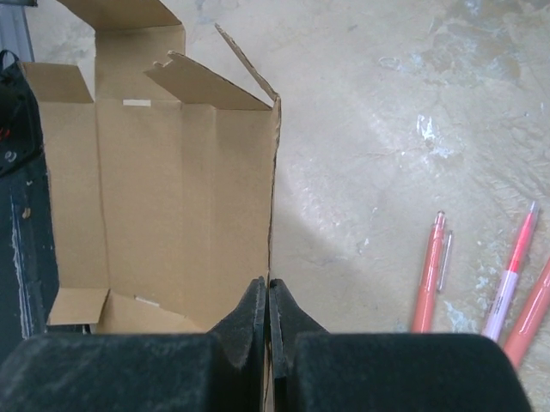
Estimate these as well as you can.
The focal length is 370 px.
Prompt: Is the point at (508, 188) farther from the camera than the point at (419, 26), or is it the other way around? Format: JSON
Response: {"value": "point at (419, 26)"}

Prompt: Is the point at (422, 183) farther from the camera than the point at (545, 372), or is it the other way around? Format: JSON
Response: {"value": "point at (422, 183)"}

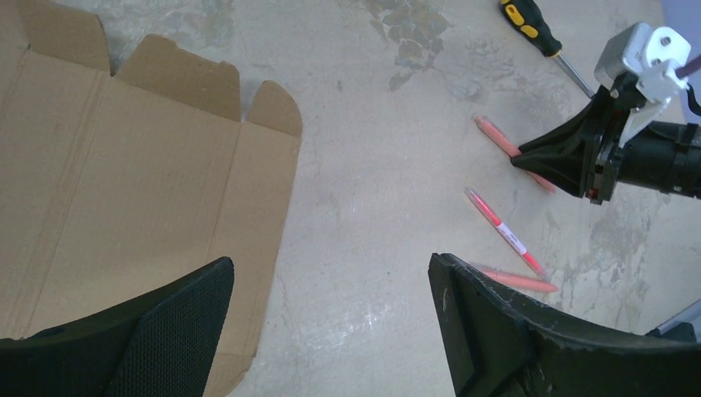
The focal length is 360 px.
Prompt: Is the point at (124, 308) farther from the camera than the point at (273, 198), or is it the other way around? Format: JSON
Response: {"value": "point at (273, 198)"}

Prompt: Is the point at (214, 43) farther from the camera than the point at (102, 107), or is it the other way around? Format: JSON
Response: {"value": "point at (214, 43)"}

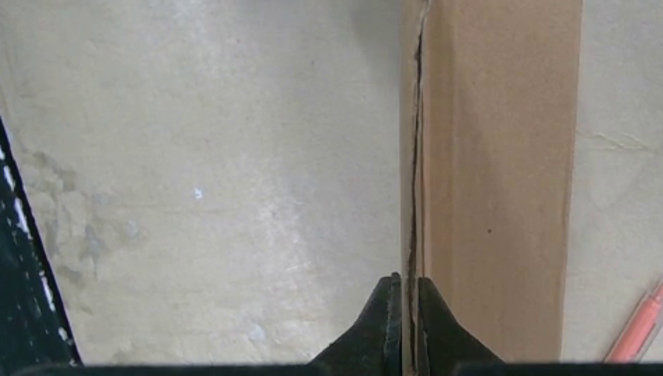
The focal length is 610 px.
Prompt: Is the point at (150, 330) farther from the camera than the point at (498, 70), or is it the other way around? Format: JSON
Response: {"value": "point at (150, 330)"}

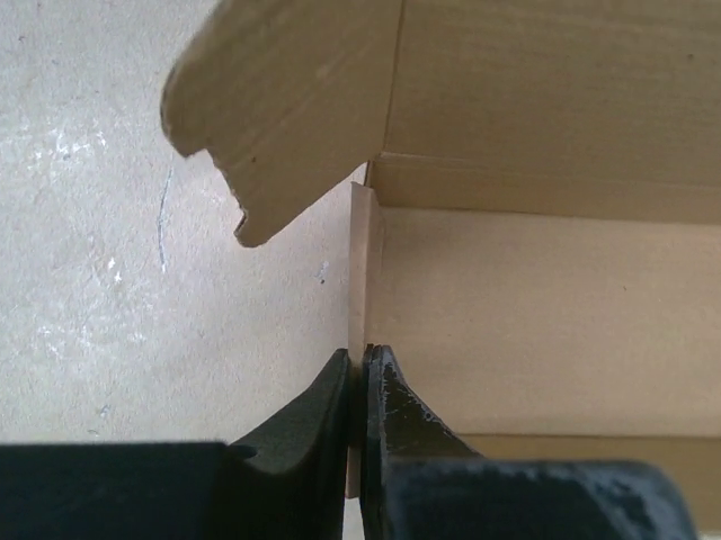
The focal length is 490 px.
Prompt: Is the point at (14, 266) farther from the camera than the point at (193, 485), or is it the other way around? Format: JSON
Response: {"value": "point at (14, 266)"}

